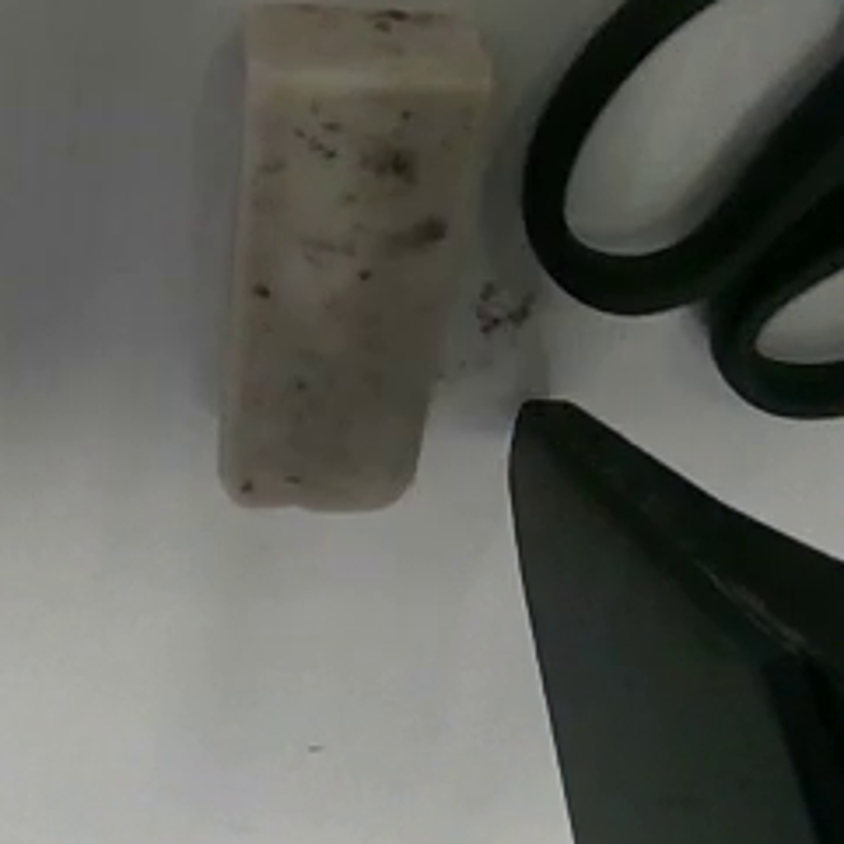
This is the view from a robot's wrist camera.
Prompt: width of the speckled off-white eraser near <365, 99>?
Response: roughly 2.0 centimetres

